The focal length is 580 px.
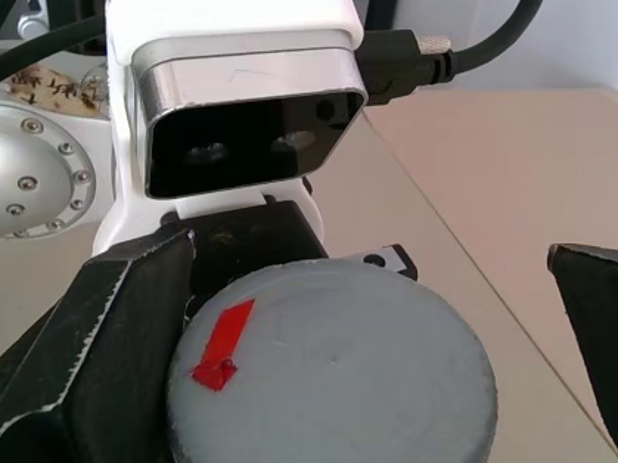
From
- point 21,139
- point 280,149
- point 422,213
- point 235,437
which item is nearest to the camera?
point 235,437

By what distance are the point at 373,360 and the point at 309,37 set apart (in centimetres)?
5.8

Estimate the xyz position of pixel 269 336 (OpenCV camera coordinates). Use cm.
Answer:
(-0.6, 1.6, 9.1)

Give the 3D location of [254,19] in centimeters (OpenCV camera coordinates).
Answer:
(-1.0, -3.8, 10.2)

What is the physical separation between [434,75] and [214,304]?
0.270ft

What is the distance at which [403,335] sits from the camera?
0.298 feet

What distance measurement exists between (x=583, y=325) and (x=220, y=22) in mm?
79

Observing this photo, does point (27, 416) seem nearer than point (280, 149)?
Yes

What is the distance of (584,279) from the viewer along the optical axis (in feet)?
0.295

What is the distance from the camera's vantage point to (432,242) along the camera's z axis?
0.475 metres

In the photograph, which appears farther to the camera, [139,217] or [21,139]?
[21,139]

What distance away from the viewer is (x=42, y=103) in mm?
188

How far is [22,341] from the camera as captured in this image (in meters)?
0.067

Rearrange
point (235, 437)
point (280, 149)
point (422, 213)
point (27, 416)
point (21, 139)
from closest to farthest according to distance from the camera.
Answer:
point (27, 416) → point (235, 437) → point (280, 149) → point (21, 139) → point (422, 213)

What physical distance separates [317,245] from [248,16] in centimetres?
6.1

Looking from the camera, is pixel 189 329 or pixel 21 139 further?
pixel 21 139

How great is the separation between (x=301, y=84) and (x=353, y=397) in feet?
0.177

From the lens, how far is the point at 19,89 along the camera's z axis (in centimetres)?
18.6

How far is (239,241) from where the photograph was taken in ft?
0.462

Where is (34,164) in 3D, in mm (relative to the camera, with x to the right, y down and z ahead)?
(-88, -22, 190)

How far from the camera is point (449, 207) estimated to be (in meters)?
0.518

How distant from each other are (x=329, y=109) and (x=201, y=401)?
0.188 feet

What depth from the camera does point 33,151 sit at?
18.9 centimetres
